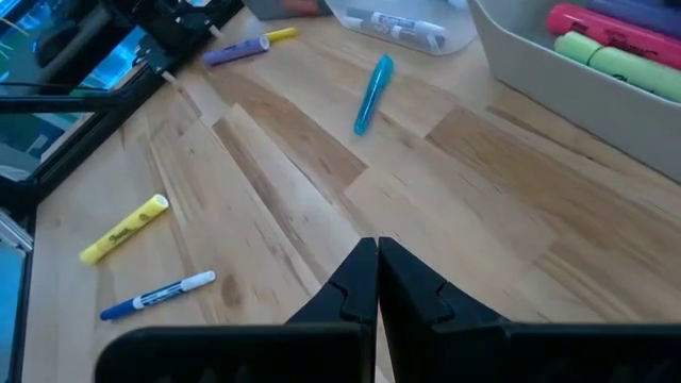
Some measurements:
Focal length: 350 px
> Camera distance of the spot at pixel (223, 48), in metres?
0.535 meters
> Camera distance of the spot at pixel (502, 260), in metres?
0.197 meters
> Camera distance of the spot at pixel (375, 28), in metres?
0.350 meters
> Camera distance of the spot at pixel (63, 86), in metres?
0.759 meters
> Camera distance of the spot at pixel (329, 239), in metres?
0.261 meters
